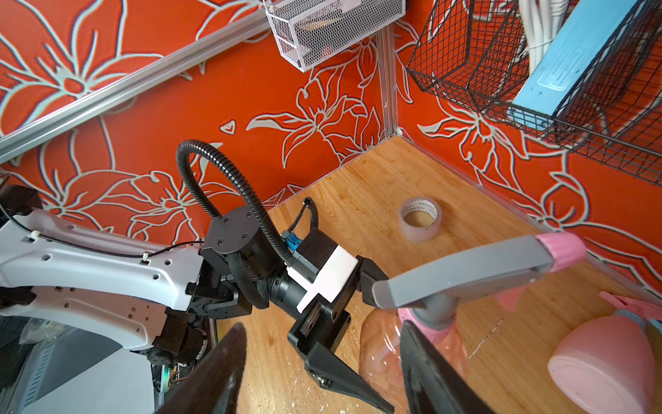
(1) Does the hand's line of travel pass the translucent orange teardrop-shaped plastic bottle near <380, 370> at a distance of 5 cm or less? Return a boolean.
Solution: False
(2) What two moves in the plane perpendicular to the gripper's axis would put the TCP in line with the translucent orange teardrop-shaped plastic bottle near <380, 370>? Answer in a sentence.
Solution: The in-plane displacement from the gripper axis to the translucent orange teardrop-shaped plastic bottle near <380, 370> amounts to 0.041 m to the right and 0.094 m down.
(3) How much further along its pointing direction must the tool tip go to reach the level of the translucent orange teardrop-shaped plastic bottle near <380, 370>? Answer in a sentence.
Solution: Measured along the approach axis, the fingertips are short of the translucent orange teardrop-shaped plastic bottle near <380, 370> by 0.040 m.
